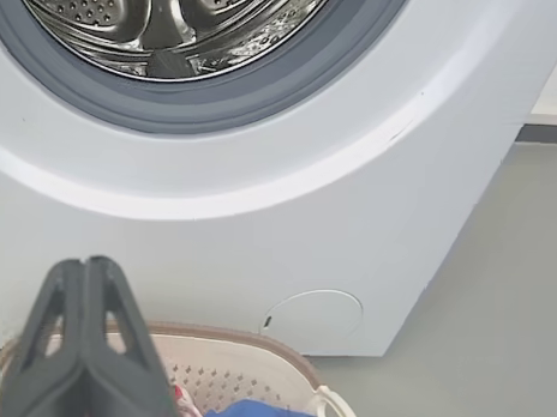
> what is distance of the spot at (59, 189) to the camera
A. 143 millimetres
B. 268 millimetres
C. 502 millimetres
C.
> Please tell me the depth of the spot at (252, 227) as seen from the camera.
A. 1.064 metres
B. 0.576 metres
B.
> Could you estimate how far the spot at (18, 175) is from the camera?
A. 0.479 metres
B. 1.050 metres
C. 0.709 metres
A.
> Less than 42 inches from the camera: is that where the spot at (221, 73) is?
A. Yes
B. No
A.
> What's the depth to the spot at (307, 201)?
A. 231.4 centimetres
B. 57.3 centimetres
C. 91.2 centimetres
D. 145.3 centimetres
B.
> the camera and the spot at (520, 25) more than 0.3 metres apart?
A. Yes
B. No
A.
